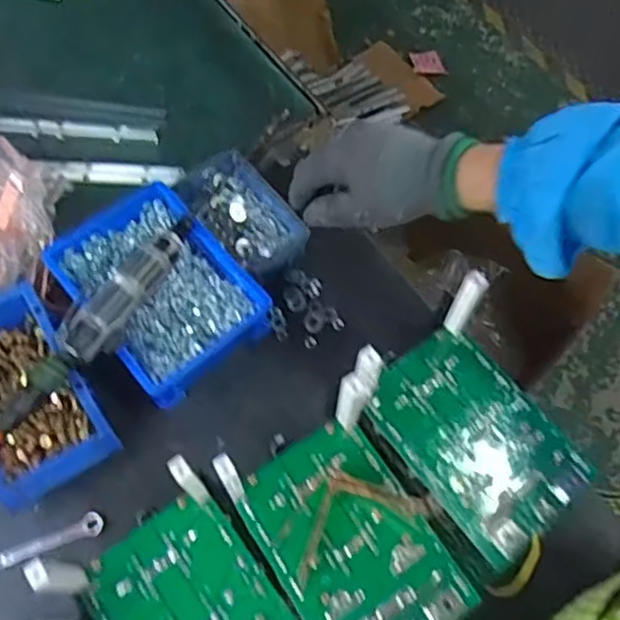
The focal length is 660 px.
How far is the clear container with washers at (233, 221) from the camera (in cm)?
71.5
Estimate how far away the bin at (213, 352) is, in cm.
67.2
